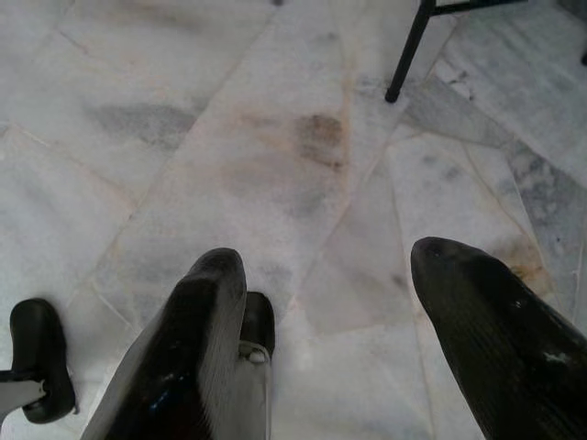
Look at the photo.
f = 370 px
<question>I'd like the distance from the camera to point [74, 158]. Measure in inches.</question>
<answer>About 26.0 inches</answer>
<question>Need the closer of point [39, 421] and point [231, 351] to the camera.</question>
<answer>Point [231, 351]</answer>
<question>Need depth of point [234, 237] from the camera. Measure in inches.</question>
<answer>About 25.6 inches</answer>
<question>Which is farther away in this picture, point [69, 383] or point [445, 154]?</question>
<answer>Point [445, 154]</answer>
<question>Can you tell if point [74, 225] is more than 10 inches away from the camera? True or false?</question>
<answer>True</answer>
